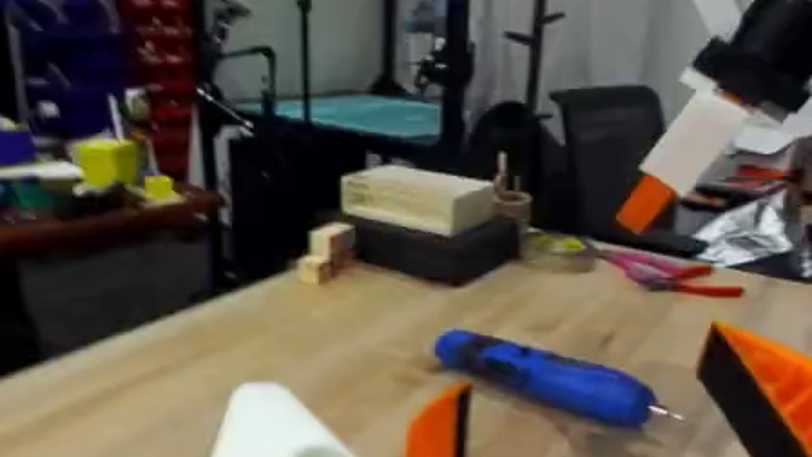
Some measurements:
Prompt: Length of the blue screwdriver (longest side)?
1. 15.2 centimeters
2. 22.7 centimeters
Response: 2

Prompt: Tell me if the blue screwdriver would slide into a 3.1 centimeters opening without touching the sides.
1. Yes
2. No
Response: 2

